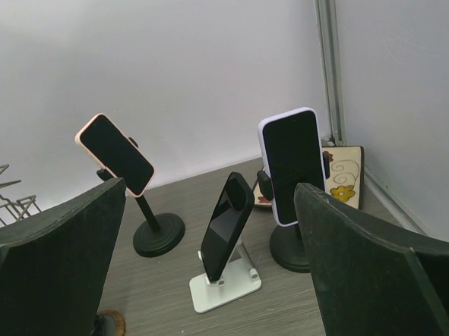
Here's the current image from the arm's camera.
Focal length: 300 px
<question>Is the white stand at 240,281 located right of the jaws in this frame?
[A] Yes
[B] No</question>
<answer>A</answer>
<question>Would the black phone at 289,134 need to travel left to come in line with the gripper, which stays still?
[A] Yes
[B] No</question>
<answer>A</answer>
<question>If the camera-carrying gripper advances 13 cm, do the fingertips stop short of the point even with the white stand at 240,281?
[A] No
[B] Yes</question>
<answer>A</answer>
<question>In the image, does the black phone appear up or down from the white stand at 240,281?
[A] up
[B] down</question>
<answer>A</answer>
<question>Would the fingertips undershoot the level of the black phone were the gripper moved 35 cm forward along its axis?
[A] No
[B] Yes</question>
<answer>A</answer>
